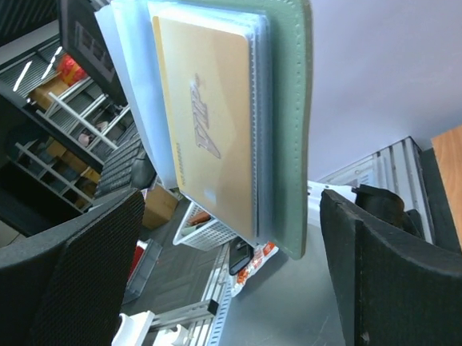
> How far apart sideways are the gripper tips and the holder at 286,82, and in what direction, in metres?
The lateral shift required before the jaws line up with the holder at 286,82 is 0.018 m right.
